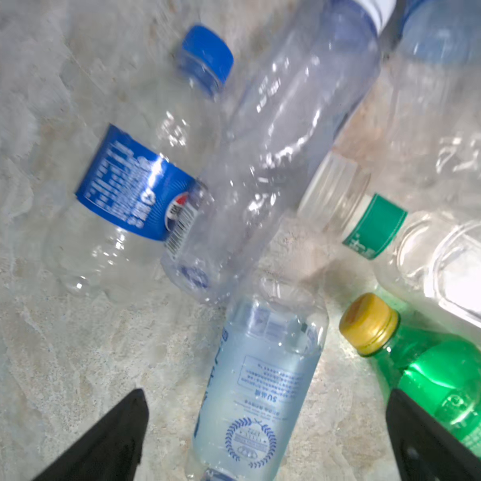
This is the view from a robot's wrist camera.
How far sideways must you move the gripper to be aligned with the green label at <374, 233>?
Right by 5.7 centimetres
Vertical offset of the green label at <374, 233> w.r.t. gripper axis, end-effector frame.
Up by 3.2 centimetres
Along the line the hand is pointing, how far ahead of the fingertips does the green label at <374, 233> lie?
~6.4 centimetres
